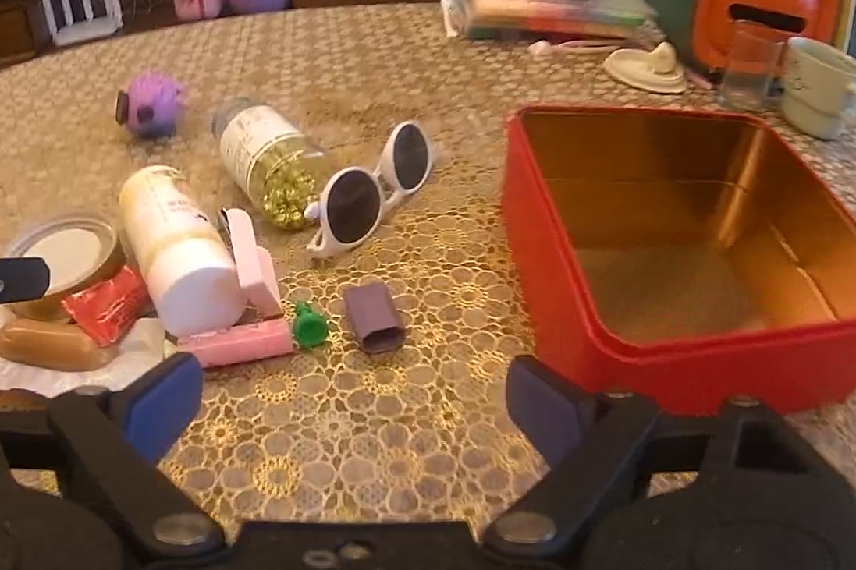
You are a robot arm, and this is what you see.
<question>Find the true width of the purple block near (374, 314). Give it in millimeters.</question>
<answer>23</answer>
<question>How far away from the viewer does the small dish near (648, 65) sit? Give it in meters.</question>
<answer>0.518</answer>
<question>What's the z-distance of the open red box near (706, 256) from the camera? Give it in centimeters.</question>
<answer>30.8</answer>
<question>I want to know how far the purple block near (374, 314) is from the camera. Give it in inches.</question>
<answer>10.5</answer>
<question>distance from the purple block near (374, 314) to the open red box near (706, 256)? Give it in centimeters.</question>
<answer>21.0</answer>
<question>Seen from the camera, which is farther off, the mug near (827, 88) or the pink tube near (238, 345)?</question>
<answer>mug</answer>
